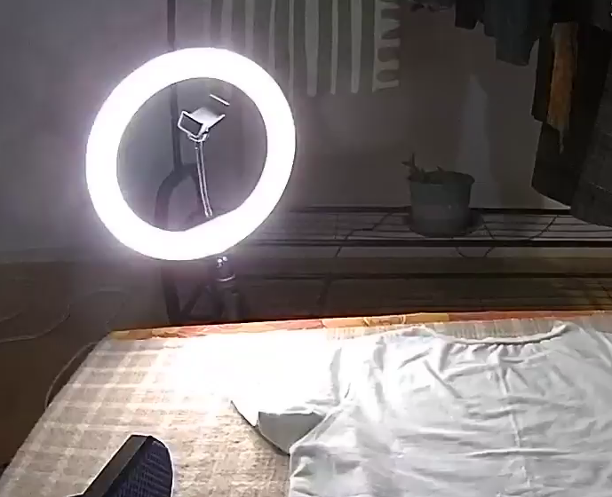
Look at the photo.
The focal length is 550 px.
Query: Hey, which is nearer the camera, pixel (353, 38) or pixel (222, 73)?
Result: pixel (222, 73)
Query: Give me the range from the camera to pixel (389, 67). Measure in metres.
Result: roughly 1.07 meters
Query: Tell me the distance between the camera and pixel (395, 295). Measure in metres.
Result: roughly 1.37 meters
Query: Estimate the camera's range to pixel (48, 69). Measure in metres.
Result: roughly 1.50 meters
Query: Tell me the distance from the viewpoint to pixel (94, 28). Measure in metres.
Result: roughly 1.44 meters
Query: Compute the norm of the vector from pixel (48, 69) to pixel (382, 130). Measure in metres.
Result: roughly 1.04 meters
Query: I want to know how far pixel (382, 130) is from the camera. Measure in metres.
Result: roughly 1.49 meters
